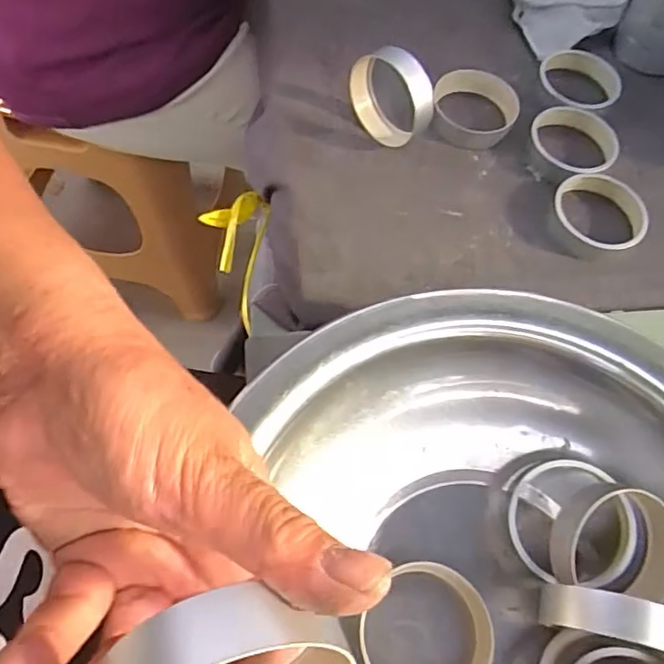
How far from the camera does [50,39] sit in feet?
1.83

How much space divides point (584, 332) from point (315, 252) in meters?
0.18

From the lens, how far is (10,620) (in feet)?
0.79

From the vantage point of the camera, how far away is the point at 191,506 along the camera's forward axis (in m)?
0.16

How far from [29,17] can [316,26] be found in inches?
10.95

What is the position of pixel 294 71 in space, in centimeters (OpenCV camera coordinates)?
(-2.9, -20.5, 45.4)

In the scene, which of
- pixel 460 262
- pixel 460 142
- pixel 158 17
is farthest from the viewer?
pixel 158 17

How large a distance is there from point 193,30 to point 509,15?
31.5 centimetres

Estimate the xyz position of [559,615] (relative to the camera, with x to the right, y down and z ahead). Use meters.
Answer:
(0.104, 0.130, 0.262)

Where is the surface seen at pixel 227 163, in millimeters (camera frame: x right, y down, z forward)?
(-133, -214, 734)

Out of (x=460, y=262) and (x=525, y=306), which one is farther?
(x=460, y=262)

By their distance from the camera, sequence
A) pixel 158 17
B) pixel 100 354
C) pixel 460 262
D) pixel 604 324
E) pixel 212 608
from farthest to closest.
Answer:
pixel 158 17, pixel 460 262, pixel 604 324, pixel 100 354, pixel 212 608

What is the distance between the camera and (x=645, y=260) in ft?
1.28

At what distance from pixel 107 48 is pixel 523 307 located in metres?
0.49

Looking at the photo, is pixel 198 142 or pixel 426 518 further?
pixel 198 142

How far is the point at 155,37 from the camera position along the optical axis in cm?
56.8

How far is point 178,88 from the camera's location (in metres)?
0.61

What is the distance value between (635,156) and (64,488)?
43.4cm

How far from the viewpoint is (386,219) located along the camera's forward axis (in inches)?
15.98

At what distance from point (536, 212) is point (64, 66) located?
484 mm

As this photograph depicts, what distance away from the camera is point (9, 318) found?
0.611 feet

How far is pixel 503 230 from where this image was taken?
0.40m

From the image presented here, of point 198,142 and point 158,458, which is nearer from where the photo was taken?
point 158,458
